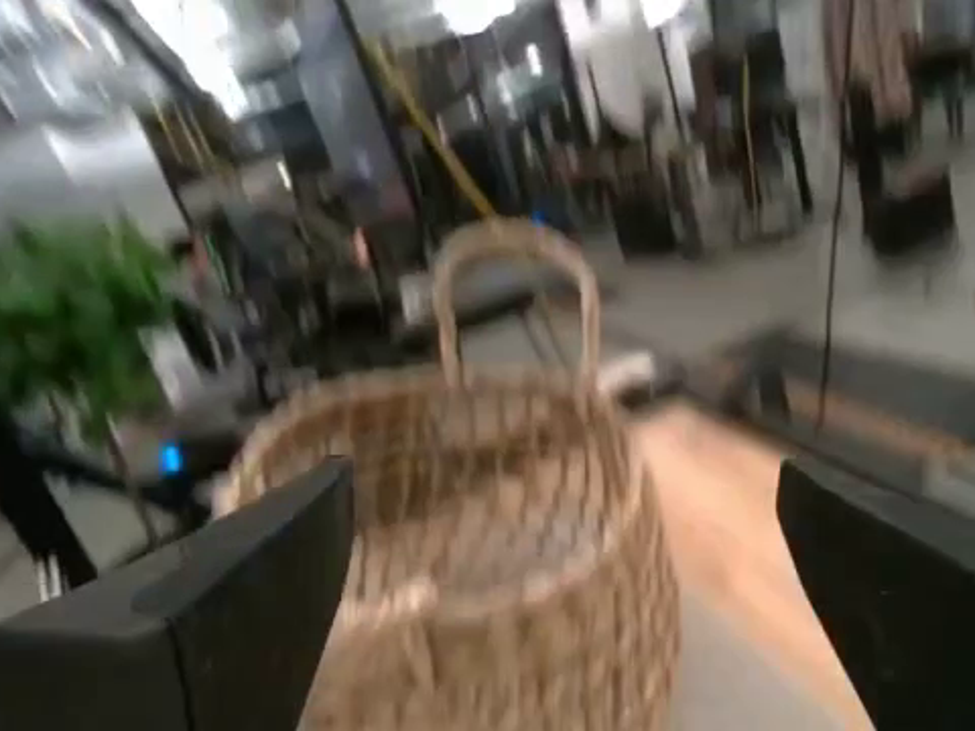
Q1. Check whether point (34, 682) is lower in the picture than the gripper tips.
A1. yes

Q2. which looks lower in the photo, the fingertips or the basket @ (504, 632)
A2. the basket @ (504, 632)

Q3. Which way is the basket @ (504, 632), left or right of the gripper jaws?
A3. left

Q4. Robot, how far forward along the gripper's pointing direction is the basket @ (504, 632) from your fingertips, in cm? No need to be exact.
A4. 12 centimetres

